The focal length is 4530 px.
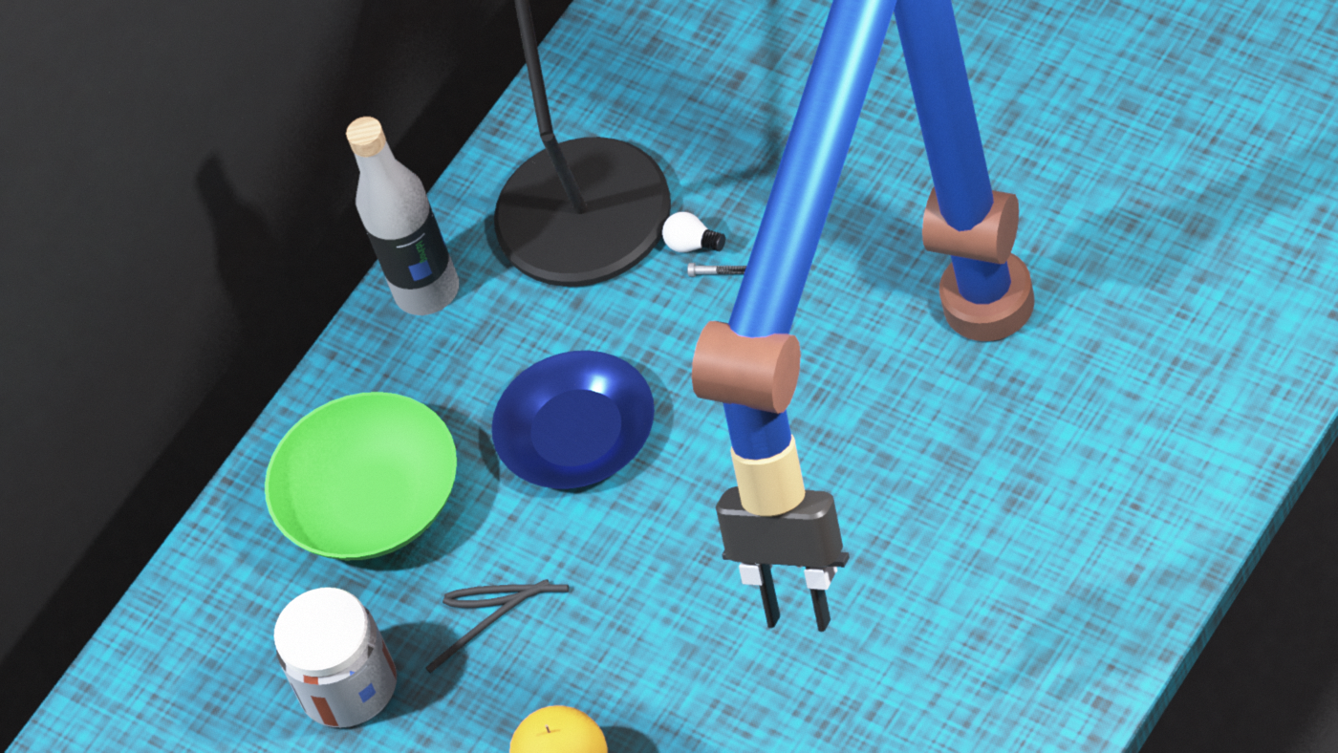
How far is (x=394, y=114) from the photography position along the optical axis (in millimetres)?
4271

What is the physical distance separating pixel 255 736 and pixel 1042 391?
0.725 meters

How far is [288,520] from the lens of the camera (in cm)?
388.5

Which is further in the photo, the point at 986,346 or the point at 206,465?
the point at 206,465

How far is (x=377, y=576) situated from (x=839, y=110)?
2.253 feet

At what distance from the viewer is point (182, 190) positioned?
4.013 metres

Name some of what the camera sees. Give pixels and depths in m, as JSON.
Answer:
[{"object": "jar", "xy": [334, 657], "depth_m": 3.709}, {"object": "bolt", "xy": [714, 269], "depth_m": 3.970}]

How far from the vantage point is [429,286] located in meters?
3.982

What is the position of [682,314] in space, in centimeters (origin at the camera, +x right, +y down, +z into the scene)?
(1.2, -5.4, 396.0)

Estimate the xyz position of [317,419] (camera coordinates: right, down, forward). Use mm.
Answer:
(-304, 38, 3927)

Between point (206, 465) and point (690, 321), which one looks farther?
point (206, 465)

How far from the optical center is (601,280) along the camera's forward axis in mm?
3989

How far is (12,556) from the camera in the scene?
3998 mm

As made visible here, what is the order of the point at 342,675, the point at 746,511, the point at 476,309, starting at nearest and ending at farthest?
1. the point at 746,511
2. the point at 342,675
3. the point at 476,309

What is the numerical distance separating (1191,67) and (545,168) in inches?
22.91

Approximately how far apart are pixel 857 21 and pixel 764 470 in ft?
1.144

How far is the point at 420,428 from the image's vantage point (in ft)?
12.848

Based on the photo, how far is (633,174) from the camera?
4.036m
